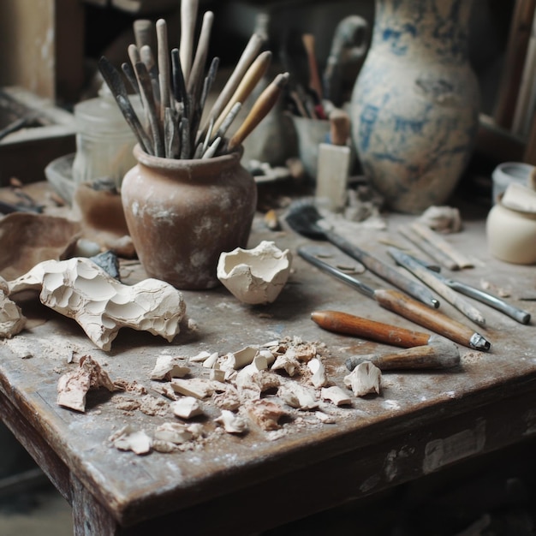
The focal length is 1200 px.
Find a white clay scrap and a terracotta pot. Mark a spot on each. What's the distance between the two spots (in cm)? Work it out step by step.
White clay scrap: pixel (104, 300), depth ~ 110.4 cm
Terracotta pot: pixel (187, 214), depth ~ 117.0 cm
Difference in the image plane ~ 10.9 cm
Depth difference = 117.0 - 110.4 = 6.6 cm
Total distance = sqrt(difference in the image plane**2 + depth difference**2) = sqrt(10.9**2 + 6.6**2) = 12.7 cm
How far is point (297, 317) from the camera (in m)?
1.183
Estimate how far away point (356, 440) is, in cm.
101.7
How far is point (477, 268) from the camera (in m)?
1.319
